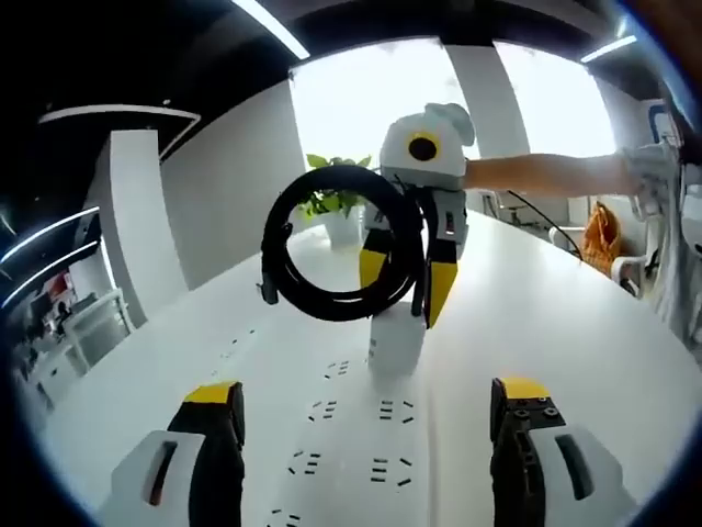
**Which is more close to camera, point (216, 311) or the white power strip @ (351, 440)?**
Of point (216, 311) and the white power strip @ (351, 440), nearest the camera position is the white power strip @ (351, 440).

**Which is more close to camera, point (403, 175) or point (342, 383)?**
Of point (403, 175) and point (342, 383), nearest the camera position is point (342, 383).

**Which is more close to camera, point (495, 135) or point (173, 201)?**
Of point (495, 135) and point (173, 201), nearest the camera position is point (495, 135).

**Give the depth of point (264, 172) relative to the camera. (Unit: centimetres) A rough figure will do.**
In camera coordinates, point (264, 172) has a depth of 209 cm.

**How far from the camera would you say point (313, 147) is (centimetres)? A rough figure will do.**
From the viewpoint of this photo, point (313, 147) is 199 cm away.

